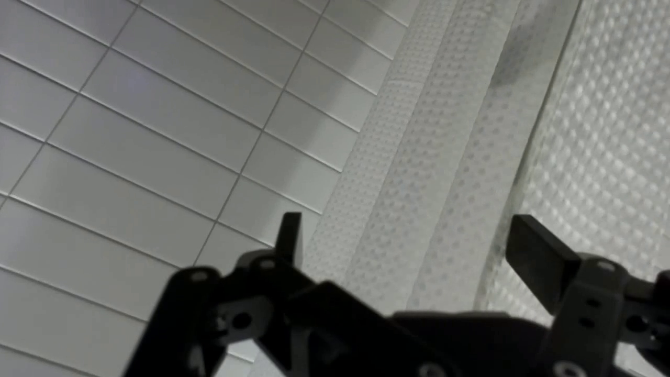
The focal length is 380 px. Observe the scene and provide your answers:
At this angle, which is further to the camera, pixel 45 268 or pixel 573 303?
pixel 45 268

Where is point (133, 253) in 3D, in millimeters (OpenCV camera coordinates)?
(-247, 78, 469)

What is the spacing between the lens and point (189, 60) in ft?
1.69

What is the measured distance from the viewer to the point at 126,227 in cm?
47.1

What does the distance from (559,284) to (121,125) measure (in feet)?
1.67

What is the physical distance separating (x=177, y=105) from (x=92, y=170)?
13.0 cm

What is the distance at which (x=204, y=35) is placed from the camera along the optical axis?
523 mm

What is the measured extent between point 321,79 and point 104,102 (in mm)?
288

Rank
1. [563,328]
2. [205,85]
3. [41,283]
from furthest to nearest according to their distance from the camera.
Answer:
[205,85] → [41,283] → [563,328]

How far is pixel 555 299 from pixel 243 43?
519 mm

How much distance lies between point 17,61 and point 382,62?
476 mm

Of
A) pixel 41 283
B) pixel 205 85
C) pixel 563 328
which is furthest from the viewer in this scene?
pixel 205 85

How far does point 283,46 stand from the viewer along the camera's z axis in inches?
22.00

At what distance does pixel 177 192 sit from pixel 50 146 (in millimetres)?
152

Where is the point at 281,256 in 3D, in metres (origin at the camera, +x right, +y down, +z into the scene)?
(-0.017, 0.022, 0.124)

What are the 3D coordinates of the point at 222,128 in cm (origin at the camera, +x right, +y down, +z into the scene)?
(-15.3, -8.3, 52.0)

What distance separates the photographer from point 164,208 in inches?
19.19

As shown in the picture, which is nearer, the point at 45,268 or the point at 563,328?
the point at 563,328

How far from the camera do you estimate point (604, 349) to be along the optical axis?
0.08 metres

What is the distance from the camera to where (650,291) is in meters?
0.11

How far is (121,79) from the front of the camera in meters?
0.49

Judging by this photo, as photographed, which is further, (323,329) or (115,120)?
(115,120)

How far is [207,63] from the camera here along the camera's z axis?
1.708 ft
